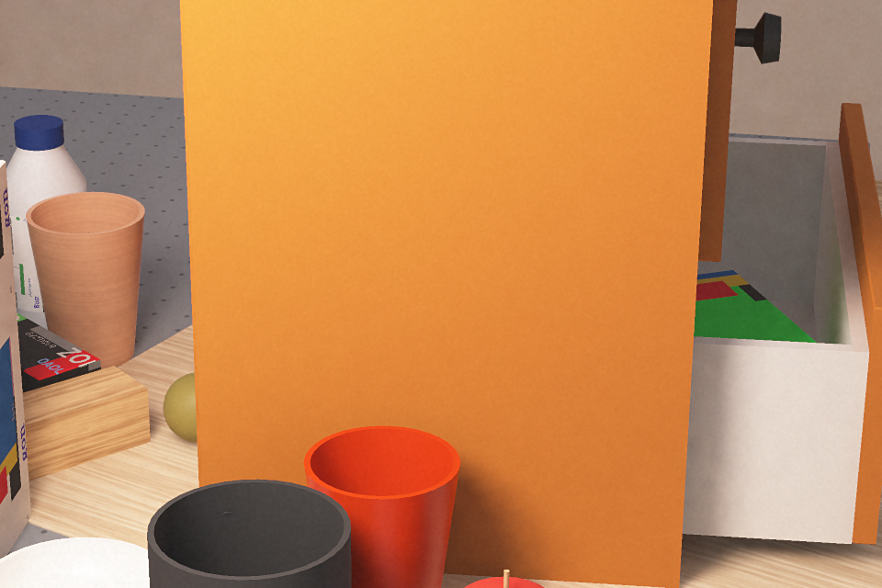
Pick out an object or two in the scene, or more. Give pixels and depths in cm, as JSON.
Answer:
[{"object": "block", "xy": [84, 420], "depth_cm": 126.7}]

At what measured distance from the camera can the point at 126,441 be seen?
4.234 feet

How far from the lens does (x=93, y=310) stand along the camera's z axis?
1367 mm

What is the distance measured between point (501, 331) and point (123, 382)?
0.279 meters

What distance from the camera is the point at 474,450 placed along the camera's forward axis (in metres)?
1.140

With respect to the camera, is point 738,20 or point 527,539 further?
point 738,20

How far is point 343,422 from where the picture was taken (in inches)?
44.95

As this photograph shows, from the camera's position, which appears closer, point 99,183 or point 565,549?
point 565,549

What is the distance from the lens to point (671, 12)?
1.039 metres

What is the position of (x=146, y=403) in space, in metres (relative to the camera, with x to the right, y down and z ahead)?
(-0.166, 0.062, 1.291)

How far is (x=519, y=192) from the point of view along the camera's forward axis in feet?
3.551

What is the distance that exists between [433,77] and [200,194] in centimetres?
12.9

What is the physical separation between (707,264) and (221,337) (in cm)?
41.5

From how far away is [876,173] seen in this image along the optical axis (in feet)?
13.920

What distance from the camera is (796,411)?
1.142m

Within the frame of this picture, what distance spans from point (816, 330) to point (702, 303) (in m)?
0.183

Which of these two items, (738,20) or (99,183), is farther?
(738,20)

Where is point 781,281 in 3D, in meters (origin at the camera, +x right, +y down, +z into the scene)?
(0.214, -0.008, 1.436)
